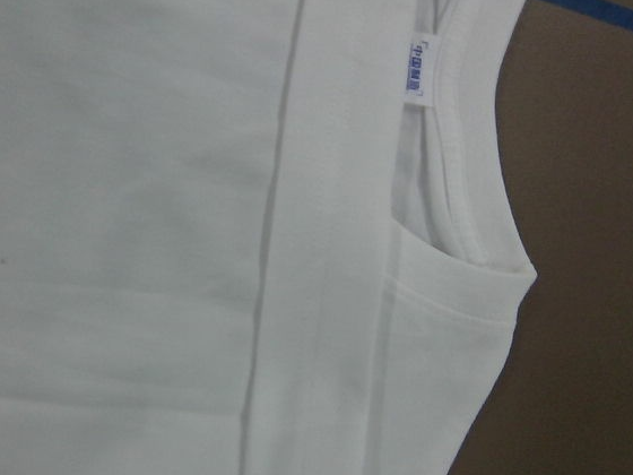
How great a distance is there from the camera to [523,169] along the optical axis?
22.8 centimetres

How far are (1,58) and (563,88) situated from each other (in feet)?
0.731

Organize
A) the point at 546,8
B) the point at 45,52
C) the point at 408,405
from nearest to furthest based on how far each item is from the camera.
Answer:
the point at 45,52 < the point at 408,405 < the point at 546,8

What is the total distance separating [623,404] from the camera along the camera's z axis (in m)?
0.238

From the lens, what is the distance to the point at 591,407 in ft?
0.768

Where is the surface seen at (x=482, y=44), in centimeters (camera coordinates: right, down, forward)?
(7.0, -8.1, 22.3)

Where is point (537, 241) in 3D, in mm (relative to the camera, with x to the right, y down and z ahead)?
(96, 2, 229)

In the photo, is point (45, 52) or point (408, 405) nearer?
point (45, 52)

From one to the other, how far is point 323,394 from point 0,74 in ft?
0.529

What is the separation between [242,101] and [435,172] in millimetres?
83

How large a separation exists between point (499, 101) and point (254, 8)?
0.109 m

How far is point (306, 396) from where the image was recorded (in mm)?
200

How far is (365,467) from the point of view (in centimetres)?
20.5

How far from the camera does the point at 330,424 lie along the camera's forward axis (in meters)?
0.202

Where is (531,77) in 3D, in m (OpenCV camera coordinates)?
(0.093, -0.069, 0.230)

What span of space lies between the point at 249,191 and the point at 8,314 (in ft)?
0.302

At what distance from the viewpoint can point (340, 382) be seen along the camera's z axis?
0.203 meters

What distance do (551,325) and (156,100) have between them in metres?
0.187

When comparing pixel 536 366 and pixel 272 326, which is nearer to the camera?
pixel 272 326

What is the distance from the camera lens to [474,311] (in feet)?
0.712

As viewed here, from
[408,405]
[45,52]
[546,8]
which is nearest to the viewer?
[45,52]

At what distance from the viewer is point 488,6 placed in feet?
0.733

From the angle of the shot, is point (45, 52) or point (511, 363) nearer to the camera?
point (45, 52)
